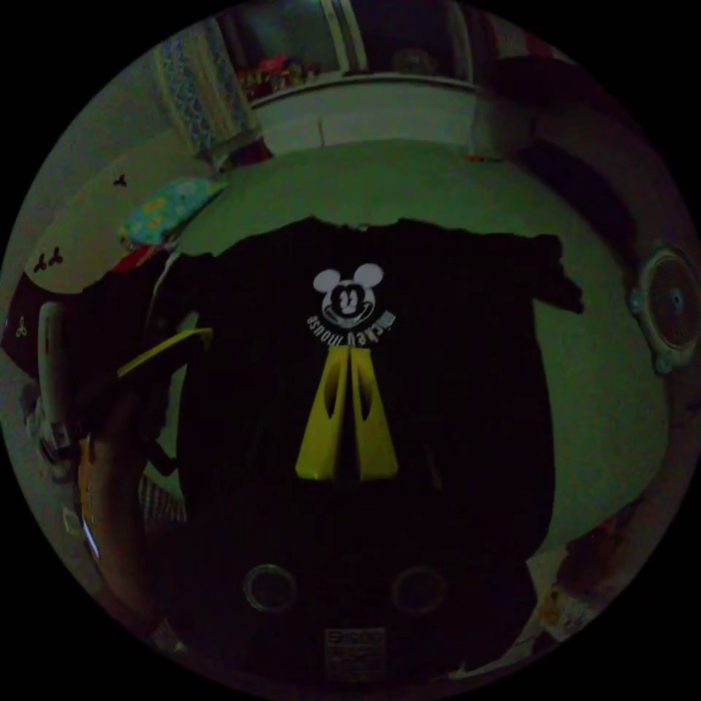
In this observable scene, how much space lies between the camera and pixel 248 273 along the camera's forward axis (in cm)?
40.2

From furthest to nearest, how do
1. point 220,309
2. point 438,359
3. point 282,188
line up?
point 282,188
point 220,309
point 438,359

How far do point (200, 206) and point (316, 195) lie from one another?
0.733 meters

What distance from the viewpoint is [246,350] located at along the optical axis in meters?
0.331

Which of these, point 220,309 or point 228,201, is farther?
point 228,201

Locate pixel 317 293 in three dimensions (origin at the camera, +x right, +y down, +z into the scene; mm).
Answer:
(-62, -111, 353)

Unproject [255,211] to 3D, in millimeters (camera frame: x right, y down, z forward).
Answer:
(-329, -495, 555)

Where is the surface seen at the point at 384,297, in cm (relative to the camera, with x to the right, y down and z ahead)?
(5.3, -9.6, 32.7)

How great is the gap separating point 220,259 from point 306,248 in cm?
24.9

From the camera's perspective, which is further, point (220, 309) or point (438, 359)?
point (220, 309)

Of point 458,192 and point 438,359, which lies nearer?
point 438,359

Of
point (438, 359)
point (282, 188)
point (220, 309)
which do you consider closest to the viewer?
point (438, 359)

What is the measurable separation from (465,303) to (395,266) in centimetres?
13.9

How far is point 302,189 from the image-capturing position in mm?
568

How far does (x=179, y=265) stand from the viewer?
38.2 centimetres

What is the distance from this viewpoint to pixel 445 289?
305mm

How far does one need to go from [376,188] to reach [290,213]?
0.268 m

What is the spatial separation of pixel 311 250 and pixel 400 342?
0.278 metres

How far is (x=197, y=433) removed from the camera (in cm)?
28.0

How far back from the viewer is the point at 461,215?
0.394 m

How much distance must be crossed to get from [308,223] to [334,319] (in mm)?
288

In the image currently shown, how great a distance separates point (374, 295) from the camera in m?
0.332

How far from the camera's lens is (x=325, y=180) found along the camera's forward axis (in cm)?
57.5
